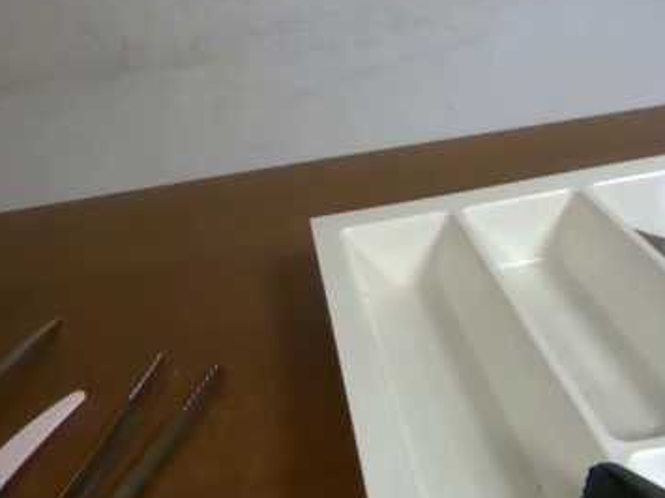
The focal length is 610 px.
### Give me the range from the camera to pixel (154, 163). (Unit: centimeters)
61.0 cm.

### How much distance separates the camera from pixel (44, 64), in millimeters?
557 mm.

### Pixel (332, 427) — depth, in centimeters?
32.0 cm.

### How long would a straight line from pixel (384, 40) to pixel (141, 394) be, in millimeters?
390 mm.

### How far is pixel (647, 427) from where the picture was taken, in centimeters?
29.9 cm.

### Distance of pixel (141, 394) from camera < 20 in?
Yes.

